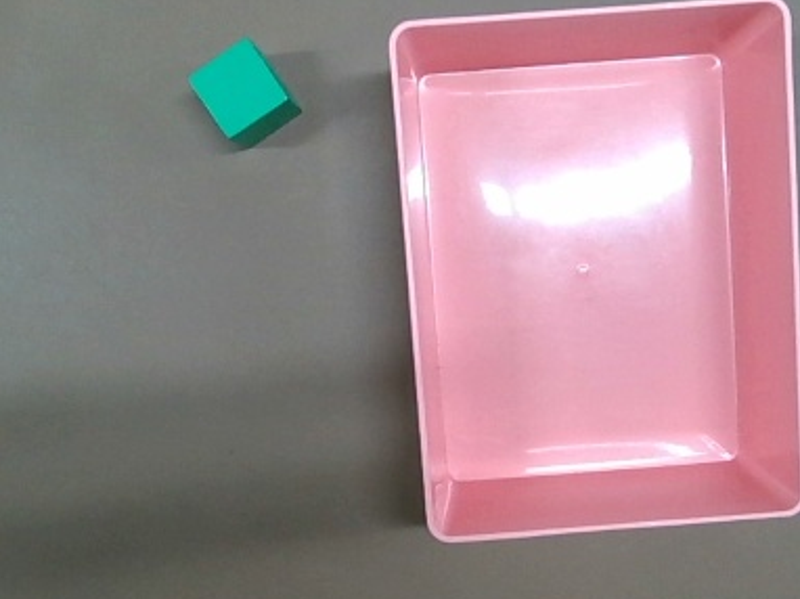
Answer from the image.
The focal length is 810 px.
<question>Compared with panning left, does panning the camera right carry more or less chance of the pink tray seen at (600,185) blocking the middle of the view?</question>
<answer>More</answer>
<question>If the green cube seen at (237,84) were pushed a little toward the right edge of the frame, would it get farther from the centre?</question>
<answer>No</answer>
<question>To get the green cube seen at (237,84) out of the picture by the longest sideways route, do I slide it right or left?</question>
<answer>Right</answer>
